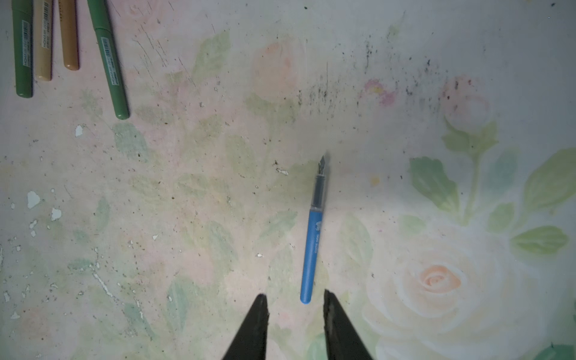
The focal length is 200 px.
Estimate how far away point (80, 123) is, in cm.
21.9
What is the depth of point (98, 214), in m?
0.222
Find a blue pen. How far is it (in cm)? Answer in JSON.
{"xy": [313, 237], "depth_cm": 18.0}
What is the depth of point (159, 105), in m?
0.203
